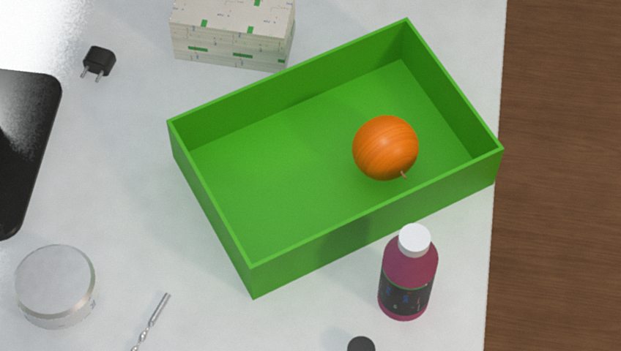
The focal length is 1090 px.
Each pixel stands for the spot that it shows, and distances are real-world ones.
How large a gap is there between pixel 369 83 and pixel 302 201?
0.580 feet

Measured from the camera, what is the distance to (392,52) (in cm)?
127.7

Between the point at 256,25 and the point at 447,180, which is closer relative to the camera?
the point at 447,180

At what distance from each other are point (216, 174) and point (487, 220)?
0.30 meters

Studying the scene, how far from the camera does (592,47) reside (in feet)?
7.24

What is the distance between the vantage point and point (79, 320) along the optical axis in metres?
1.12

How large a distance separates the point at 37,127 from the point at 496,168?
0.52 metres

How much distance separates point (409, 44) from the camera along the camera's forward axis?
1256 millimetres

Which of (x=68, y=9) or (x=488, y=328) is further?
(x=488, y=328)

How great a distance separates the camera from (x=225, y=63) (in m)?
1.29

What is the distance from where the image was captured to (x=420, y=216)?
1186 mm

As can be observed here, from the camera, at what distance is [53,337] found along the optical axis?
1119 mm

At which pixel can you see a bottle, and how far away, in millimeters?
[407,273], 1043 millimeters

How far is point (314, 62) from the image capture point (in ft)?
3.98

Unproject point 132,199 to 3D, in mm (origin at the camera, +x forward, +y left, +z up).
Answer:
(1201, 196, -27)

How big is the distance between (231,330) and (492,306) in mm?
891

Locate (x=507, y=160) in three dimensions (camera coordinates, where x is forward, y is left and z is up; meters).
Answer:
(2.070, -0.373, 0.028)

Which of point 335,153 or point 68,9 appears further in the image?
point 68,9
